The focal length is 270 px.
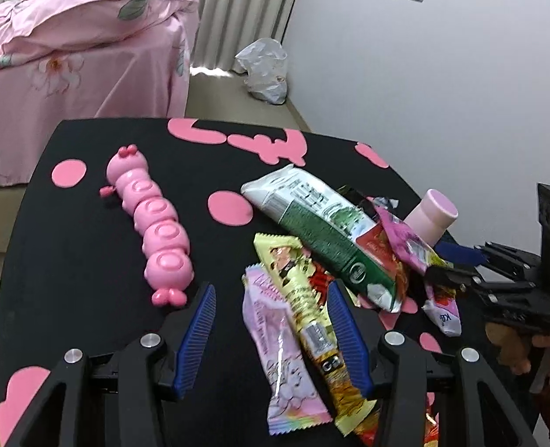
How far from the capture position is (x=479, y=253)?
0.214 metres

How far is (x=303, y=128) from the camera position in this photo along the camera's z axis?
148.6 centimetres

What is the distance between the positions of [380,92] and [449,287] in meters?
0.925

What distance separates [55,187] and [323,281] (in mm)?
245

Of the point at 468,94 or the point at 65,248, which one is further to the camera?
the point at 468,94

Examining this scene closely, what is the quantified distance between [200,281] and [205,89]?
1745 mm

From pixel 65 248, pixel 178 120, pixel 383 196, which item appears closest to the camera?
pixel 65 248

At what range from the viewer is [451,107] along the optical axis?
0.597 meters

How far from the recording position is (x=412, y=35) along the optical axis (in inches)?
26.47

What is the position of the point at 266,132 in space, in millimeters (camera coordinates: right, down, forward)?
(-12, -132, 376)

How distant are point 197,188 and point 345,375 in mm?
200

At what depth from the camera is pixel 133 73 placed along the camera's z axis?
1.068 ft

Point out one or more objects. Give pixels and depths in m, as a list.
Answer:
- green-and-white packet [325, 229]: 0.218 m
- pink caterpillar toy [154, 224]: 0.170 m
- pale pink wrapper [286, 365]: 0.130 m
- white plastic bag [264, 71]: 1.522 m
- black table [66, 259]: 0.147 m
- yellow wrapper [303, 299]: 0.164 m

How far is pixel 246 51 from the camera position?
151.5cm

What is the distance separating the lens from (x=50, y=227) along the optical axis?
0.157m

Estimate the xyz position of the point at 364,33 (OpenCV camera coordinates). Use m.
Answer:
(0.395, -0.821, 0.911)

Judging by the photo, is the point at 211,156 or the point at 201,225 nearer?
the point at 201,225

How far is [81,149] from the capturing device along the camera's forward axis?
228mm
